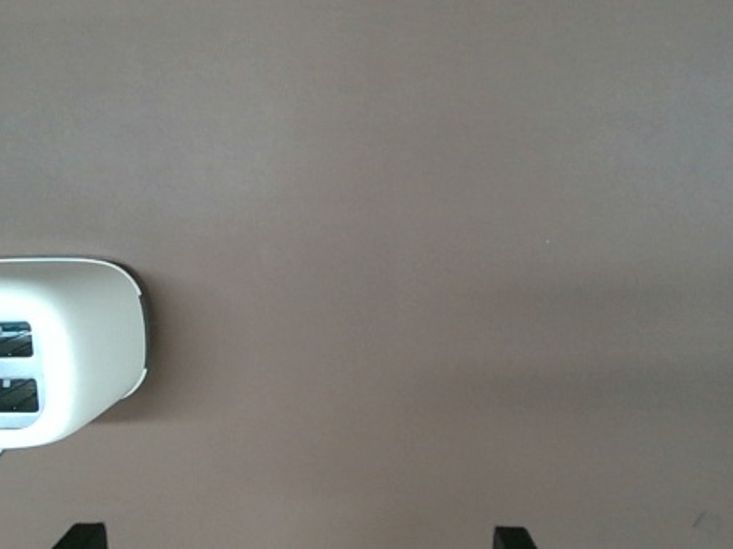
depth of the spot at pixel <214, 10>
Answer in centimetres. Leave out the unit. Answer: 58.4
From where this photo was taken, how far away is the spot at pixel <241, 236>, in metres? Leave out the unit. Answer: 0.604
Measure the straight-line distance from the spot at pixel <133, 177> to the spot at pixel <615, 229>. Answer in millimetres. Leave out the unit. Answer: 443
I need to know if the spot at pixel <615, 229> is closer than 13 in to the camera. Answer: No
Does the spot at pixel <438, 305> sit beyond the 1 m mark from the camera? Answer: No
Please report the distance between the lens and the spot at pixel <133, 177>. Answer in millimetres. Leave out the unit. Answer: 598
